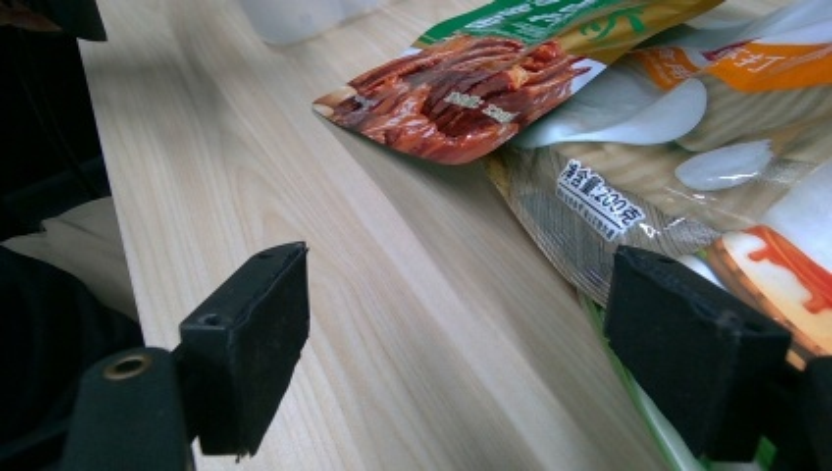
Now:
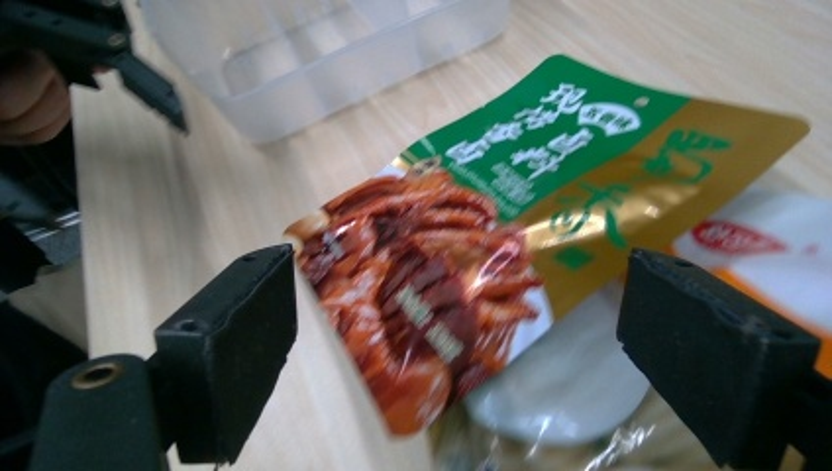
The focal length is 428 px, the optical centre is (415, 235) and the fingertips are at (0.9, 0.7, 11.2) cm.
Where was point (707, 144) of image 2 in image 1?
out of view
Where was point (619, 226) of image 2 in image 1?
[644, 23]
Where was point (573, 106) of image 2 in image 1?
out of view
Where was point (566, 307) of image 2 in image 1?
[615, 58]
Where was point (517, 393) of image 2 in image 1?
[583, 126]
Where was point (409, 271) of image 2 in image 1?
[452, 84]
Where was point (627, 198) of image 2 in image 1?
[646, 9]
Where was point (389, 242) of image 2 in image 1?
[425, 80]
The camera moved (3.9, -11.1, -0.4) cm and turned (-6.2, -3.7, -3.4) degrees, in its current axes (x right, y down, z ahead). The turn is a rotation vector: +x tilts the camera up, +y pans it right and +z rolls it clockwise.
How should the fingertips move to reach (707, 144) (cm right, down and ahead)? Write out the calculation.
Match in image 1: out of view, so can't triangulate
Depth ~ 20.7 cm
Right of the camera ~ 14.3 cm
Down from the camera ~ -4.5 cm
Offset = (right, down, depth) - fingertips = (14.3, -4.5, 20.7) - (0.9, 0.7, 11.2) = (13.4, -5.2, 9.5) cm
Would the fingertips close on that exact spot? no
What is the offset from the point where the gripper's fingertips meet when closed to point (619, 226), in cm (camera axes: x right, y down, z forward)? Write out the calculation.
Match in image 1: (644, 23)
Lens distortion: small
Without the rotation = (644, 23) rotated by (6.2, 3.7, 3.4) degrees = (712, -32)
Parallax in y = -32 - 226 = -258 px
Pixels from centre = -32 - 235 = -267 px
Depth = (focal length * move down - pixels from centre * move ahead) / parallax = (428 * (-11.1) - (-267) * (-0.4)) / (-258) = (-4750.8 - 106.8) / (-258) = -4857.6 / (-258) = 18.8 cm
Right of the camera = (x - centre x) * depth / focal length = (619 - 415) * 18.8 / 428 = 9.0 cm
Down from the camera = (y - centre y) * depth / focal length = (226 - 235) * 18.8 / 428 = -0.4 cm
Offset = (right, down, depth) - fingertips = (9.0, -0.4, 18.8) - (0.9, 0.7, 11.2) = (8.1, -1.1, 7.6) cm
Would the fingertips close on that exact spot? no
